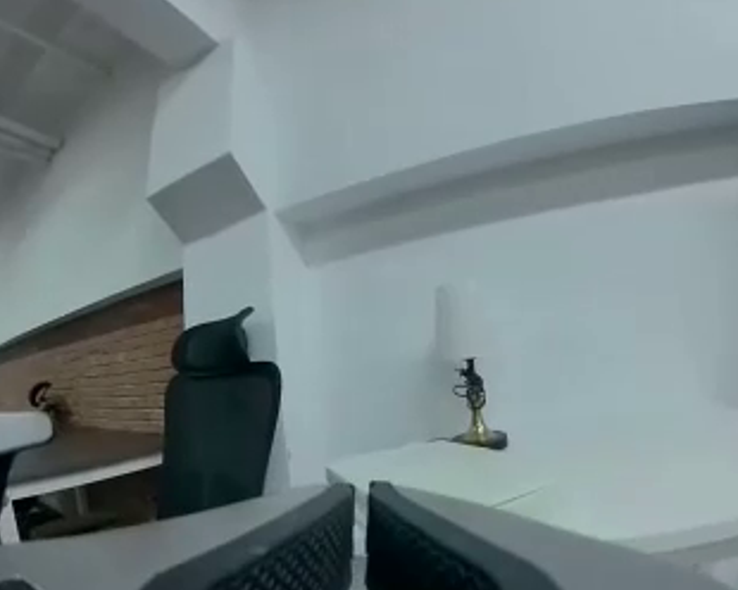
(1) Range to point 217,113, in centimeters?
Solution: 102.7 centimeters.
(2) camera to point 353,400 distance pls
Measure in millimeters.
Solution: 1072 millimeters.
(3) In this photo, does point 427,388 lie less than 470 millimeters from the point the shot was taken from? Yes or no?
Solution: No.
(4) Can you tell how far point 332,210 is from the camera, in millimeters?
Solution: 1126 millimeters.
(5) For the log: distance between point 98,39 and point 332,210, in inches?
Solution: 88.2 inches.
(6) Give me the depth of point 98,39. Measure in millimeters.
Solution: 1738 millimeters.
